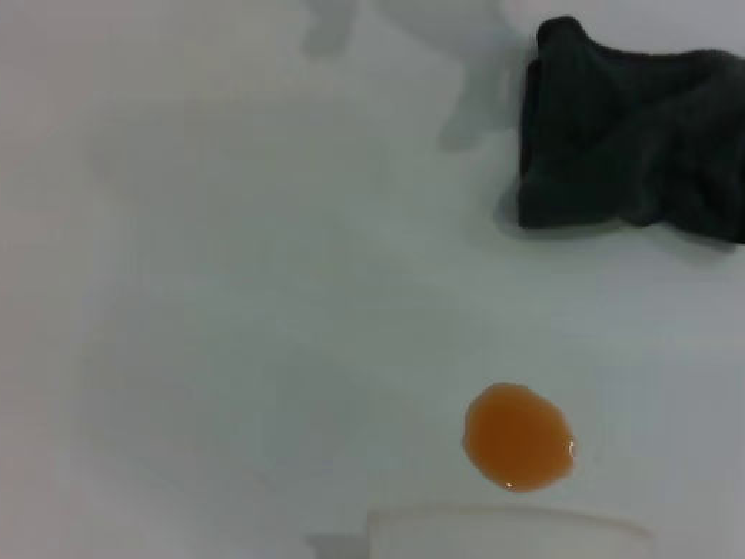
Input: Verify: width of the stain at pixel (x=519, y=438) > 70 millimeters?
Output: No.
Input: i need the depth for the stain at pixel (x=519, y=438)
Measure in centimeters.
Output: 28.5 centimeters.
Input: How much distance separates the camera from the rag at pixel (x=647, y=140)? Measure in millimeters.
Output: 328 millimeters.
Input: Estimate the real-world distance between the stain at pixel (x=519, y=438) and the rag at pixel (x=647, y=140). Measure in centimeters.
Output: 12.8 centimeters.
